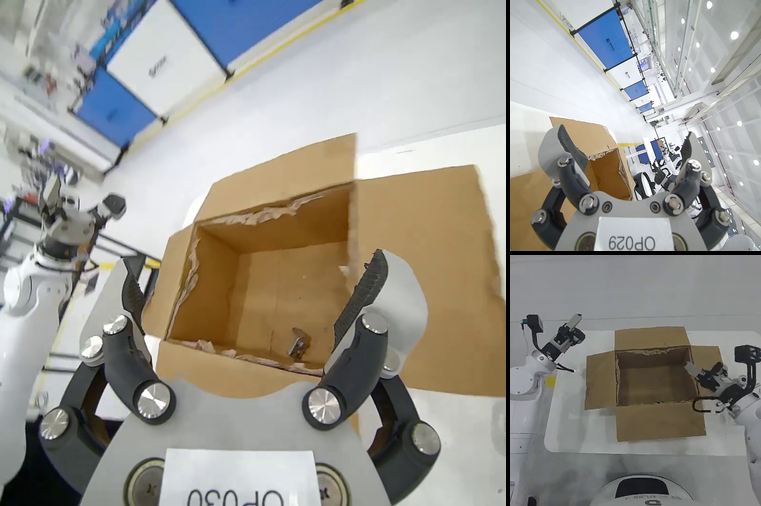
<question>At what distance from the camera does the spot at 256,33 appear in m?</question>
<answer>About 2.32m from the camera.</answer>
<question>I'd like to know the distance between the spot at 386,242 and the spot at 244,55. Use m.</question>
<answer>Looks like 3.26m.</answer>
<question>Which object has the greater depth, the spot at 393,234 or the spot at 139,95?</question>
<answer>The spot at 139,95 is deeper.</answer>
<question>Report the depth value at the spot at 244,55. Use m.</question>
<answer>It's about 2.56m away.</answer>
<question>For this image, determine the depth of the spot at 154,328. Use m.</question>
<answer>The depth is 0.44m.</answer>
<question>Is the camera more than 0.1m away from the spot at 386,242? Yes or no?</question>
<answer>yes</answer>
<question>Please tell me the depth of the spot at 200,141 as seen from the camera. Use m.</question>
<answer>That's 2.50m.</answer>
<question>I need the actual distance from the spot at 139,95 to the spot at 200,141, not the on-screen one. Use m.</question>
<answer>I'd say 1.70m.</answer>
